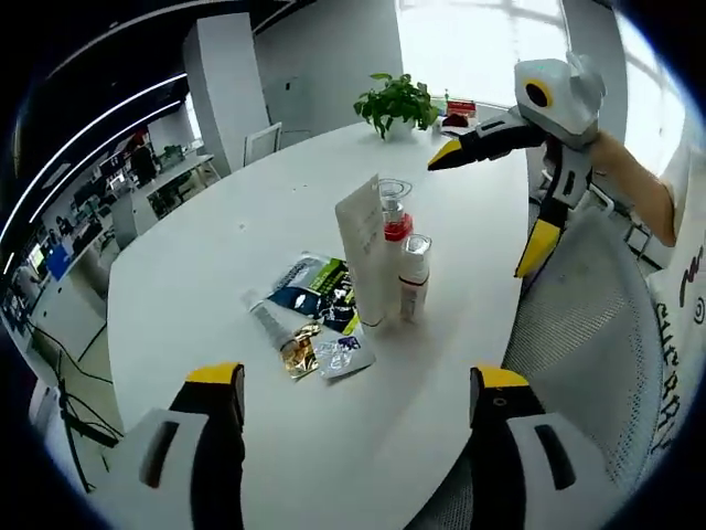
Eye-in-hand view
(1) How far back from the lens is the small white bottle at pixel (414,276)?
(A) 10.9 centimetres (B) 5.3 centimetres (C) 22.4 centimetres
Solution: C
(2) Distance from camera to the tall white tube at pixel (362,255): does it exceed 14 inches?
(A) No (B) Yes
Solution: A
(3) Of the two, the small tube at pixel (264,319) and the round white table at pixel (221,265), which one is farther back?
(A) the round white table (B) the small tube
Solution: A
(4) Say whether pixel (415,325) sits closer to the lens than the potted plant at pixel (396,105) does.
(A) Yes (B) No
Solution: A
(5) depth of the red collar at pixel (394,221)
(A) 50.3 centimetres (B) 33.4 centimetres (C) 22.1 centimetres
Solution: C
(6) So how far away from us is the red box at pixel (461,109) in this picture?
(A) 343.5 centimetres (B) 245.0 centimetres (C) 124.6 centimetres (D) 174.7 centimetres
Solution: C
